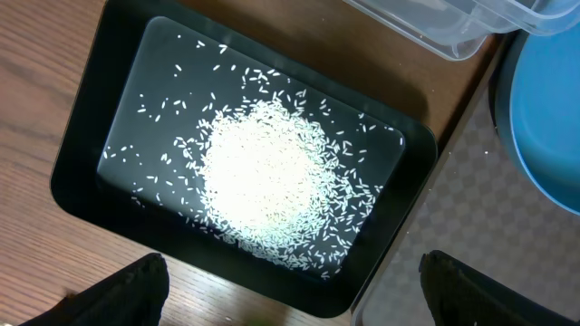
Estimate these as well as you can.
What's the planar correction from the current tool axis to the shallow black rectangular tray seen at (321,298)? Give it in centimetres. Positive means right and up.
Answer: (2.8, -16.4)
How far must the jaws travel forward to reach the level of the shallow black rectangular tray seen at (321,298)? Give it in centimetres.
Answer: 12.2
